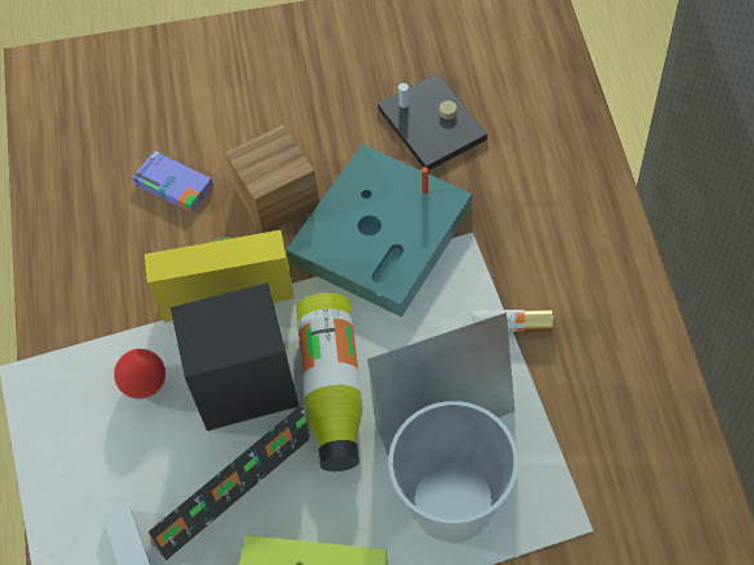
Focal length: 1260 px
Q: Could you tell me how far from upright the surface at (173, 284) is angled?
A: About 1°.
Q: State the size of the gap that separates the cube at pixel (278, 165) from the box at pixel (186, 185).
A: About 2 centimeters.
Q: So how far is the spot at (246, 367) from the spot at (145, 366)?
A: About 10 centimeters.
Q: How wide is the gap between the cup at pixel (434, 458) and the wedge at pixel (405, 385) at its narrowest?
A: About 2 centimeters.
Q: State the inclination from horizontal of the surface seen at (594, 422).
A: About 0°.
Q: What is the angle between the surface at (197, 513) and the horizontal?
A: About 90°.
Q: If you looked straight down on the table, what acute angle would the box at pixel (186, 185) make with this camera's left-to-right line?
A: About 31°.
